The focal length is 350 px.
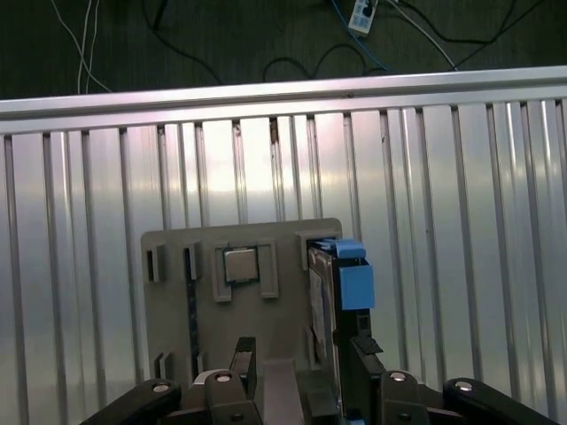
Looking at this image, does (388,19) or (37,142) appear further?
(388,19)

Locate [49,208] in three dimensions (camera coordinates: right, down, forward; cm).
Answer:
(-24.5, -0.9, 36.7)

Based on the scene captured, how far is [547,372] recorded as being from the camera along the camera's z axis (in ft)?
1.241

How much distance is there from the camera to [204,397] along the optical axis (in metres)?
0.104

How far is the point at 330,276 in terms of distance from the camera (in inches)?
8.72

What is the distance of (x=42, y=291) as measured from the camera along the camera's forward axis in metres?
0.362

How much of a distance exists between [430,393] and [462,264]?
30.7cm

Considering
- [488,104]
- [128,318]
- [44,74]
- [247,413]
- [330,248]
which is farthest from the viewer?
[44,74]

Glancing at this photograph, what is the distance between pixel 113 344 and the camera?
36.3 cm

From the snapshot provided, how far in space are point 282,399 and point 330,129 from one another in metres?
0.264

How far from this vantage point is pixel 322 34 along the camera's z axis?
4.033 ft

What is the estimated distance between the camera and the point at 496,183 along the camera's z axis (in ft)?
1.262

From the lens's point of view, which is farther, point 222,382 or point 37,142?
point 37,142

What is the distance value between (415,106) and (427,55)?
105.1 centimetres

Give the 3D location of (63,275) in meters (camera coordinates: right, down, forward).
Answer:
(-0.227, 0.062, 0.363)

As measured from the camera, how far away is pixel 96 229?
0.366 metres

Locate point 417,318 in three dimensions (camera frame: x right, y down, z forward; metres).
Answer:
(0.146, 0.109, 0.375)

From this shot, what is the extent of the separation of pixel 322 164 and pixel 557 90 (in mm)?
277

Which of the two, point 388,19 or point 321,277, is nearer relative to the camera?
point 321,277

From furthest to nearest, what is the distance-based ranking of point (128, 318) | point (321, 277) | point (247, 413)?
point (128, 318), point (321, 277), point (247, 413)

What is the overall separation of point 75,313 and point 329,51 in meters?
1.167

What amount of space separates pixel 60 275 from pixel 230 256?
0.596 feet

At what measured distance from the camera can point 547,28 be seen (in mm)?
1276
